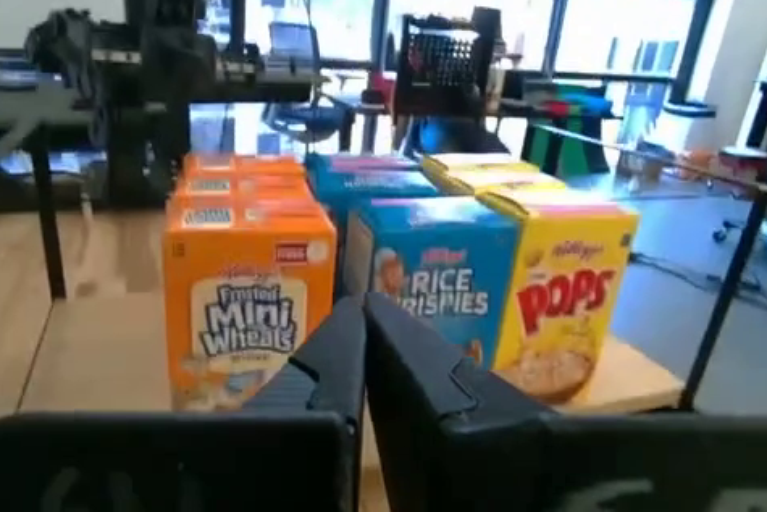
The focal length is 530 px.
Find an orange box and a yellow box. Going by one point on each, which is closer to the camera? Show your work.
Orange box: pixel (201, 163), depth: about 31.3 cm
Yellow box: pixel (577, 226), depth: about 26.6 cm
Compare the depths: 26.6 < 31.3
Answer: yellow box
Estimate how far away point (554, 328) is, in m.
0.287
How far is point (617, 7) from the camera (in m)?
4.385
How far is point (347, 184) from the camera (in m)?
0.285
